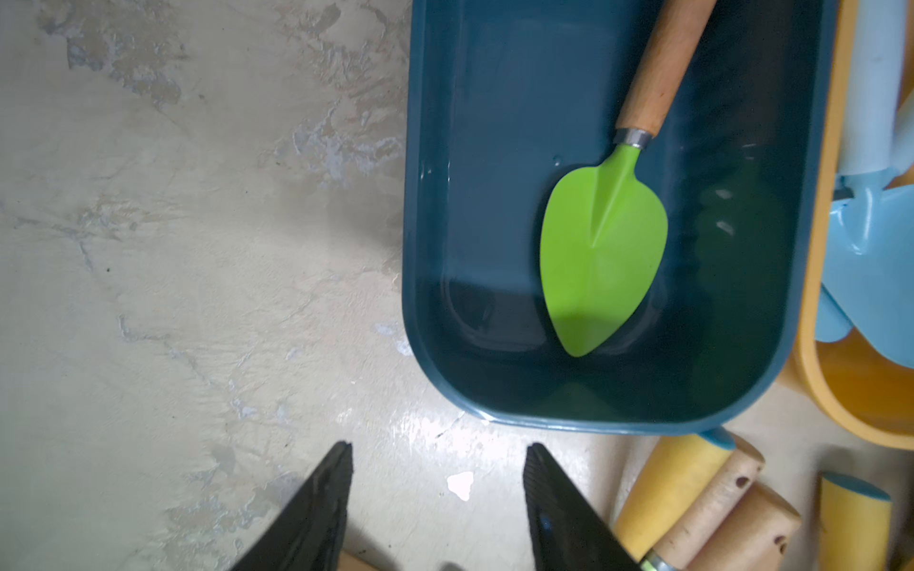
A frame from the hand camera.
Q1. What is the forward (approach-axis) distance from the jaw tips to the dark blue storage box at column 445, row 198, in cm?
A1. About 12.6 centimeters, forward only.

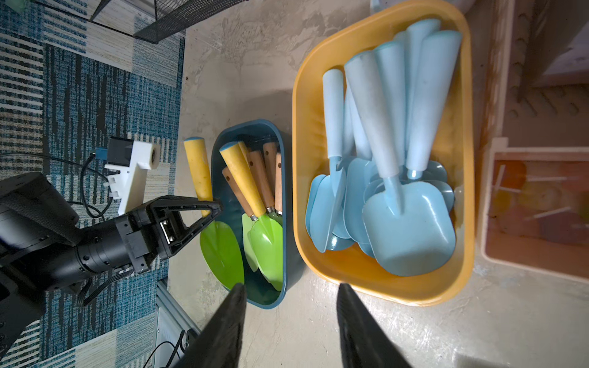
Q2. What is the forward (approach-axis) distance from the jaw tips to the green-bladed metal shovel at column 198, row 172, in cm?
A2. About 18.8 centimeters, forward only.

